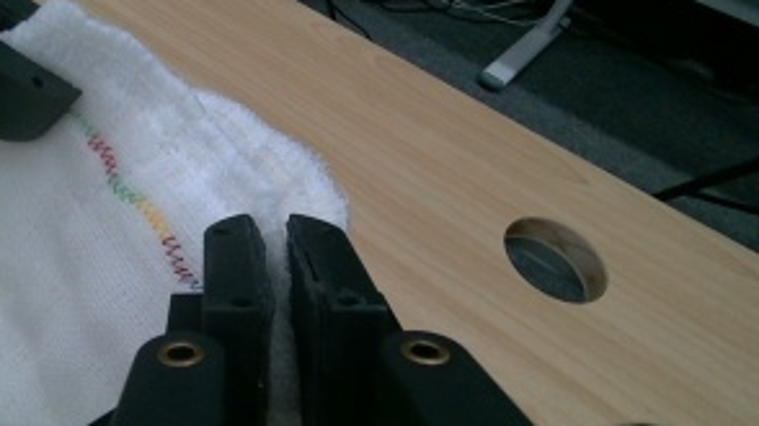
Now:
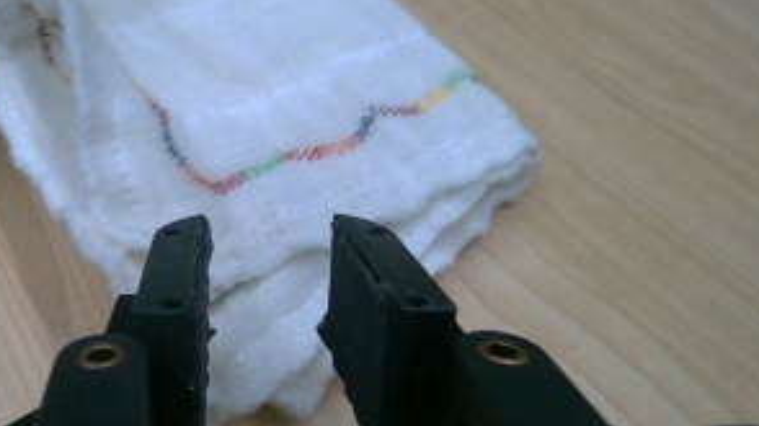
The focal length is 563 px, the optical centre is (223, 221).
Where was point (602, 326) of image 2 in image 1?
out of view
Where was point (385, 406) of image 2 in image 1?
on the gripper
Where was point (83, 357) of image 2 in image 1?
on the gripper
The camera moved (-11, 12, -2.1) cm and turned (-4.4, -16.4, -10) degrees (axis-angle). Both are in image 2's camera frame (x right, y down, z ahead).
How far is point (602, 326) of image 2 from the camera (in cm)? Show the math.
Match in image 1: out of view, so can't triangulate
Estimated depth ≈ 16.1 cm
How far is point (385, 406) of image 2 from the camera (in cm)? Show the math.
Match in image 1: it moves with the camera, so can't triangulate
Estimated depth ≈ 7.5 cm
